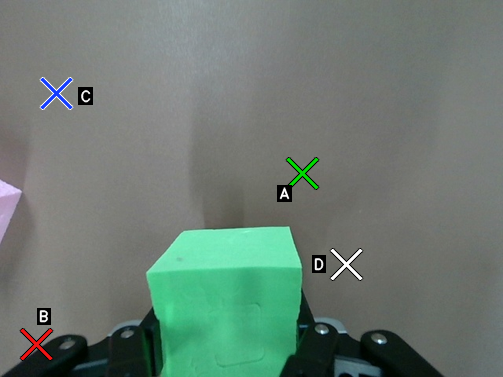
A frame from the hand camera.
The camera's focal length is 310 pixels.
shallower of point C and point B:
point C
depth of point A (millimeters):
195
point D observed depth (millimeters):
206
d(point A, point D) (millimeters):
69
